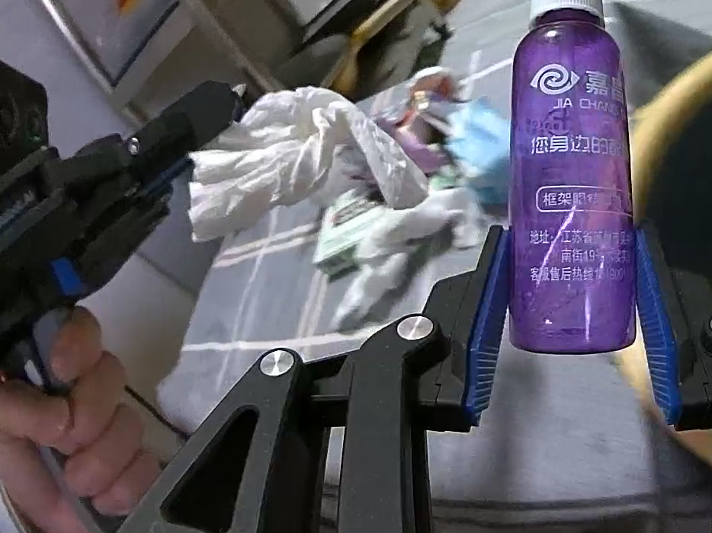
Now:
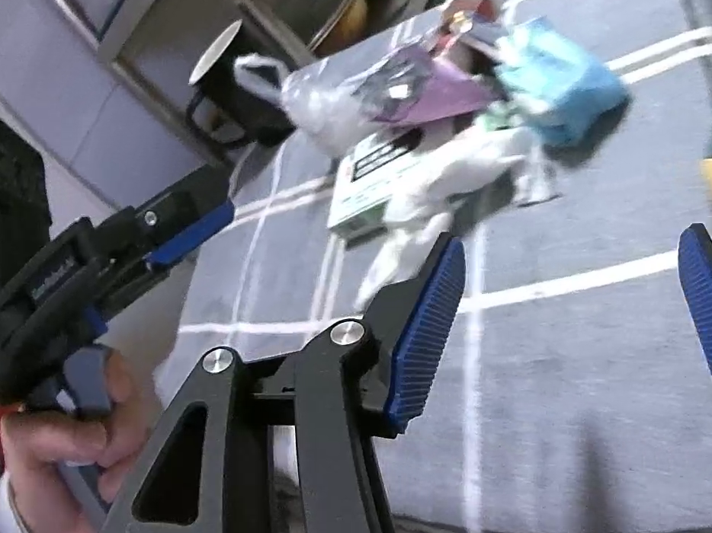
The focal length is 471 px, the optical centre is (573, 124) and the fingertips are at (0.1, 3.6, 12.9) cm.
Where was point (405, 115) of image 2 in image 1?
[374, 175]
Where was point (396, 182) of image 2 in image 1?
[367, 228]
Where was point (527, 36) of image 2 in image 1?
[469, 114]
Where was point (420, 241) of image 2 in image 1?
[381, 274]
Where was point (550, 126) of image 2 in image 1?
[482, 187]
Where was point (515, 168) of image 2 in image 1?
[455, 220]
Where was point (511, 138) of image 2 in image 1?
[452, 196]
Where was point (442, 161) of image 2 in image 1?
[400, 213]
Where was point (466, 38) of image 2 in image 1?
[423, 114]
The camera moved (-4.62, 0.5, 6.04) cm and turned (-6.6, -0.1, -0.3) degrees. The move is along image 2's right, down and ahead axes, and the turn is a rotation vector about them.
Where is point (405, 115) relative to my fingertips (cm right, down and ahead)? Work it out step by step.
In image 1: (374, 175)
Lens distortion: too large to triangulate
Depth by eye ≈ 26.0 cm
Right of the camera ≈ -9.8 cm
Down from the camera ≈ -0.5 cm
Offset = (right, down, depth) - fingertips = (-9.8, -0.5, 26.0) - (0.1, 3.6, 12.9) = (-9.9, -4.1, 13.1) cm
Between the fingers? no
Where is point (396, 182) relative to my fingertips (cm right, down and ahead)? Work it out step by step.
In image 1: (367, 228)
Lens distortion: too large to triangulate
Depth by eye ≈ 26.5 cm
Right of the camera ≈ -10.6 cm
Down from the camera ≈ 3.4 cm
Offset = (right, down, depth) - fingertips = (-10.6, 3.4, 26.5) - (0.1, 3.6, 12.9) = (-10.7, -0.2, 13.6) cm
Between the fingers? no
